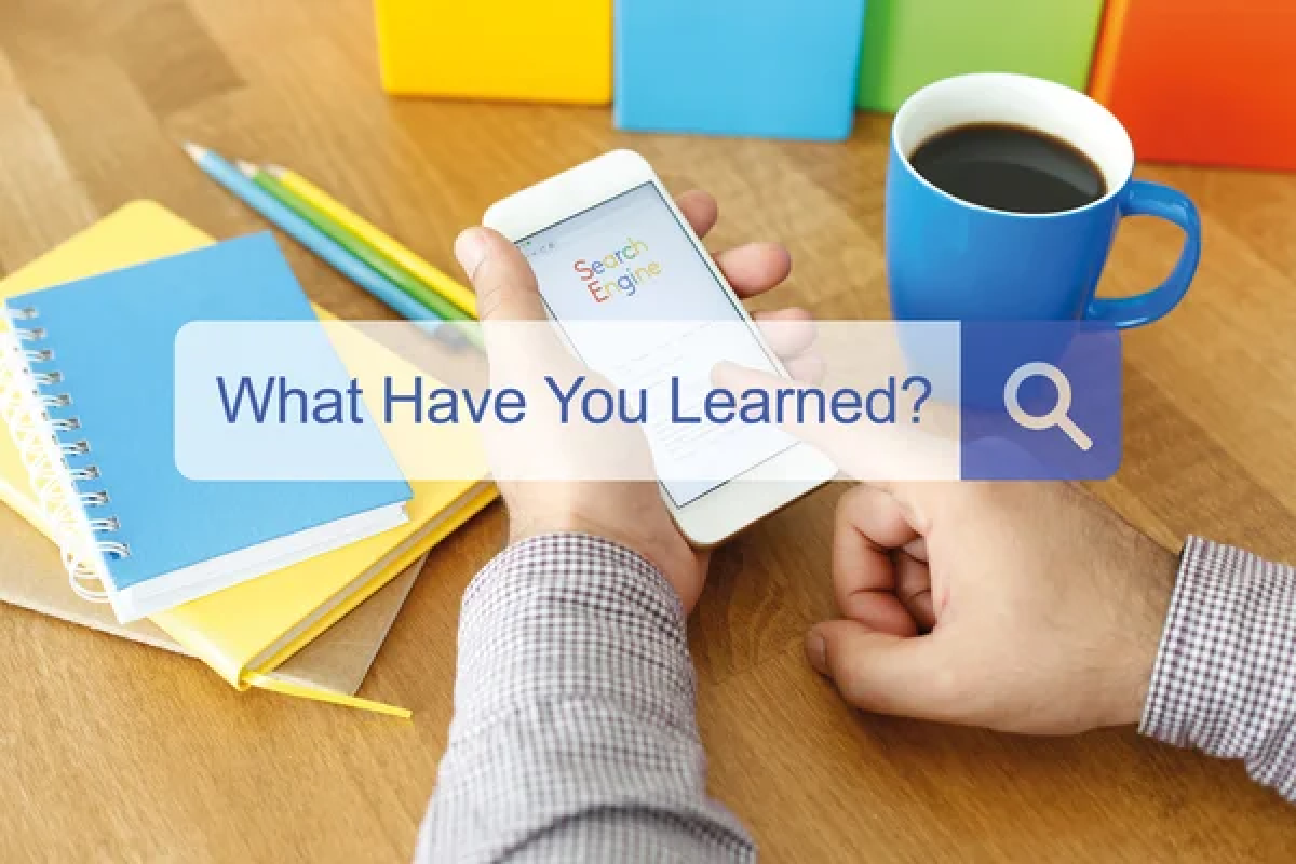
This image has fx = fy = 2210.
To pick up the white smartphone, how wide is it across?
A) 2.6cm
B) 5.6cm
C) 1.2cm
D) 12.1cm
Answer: B)
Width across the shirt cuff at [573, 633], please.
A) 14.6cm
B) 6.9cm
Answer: B)
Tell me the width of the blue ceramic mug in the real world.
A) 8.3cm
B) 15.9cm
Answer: A)
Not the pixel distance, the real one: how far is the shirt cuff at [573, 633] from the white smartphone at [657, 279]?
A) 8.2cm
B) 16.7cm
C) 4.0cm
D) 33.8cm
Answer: B)
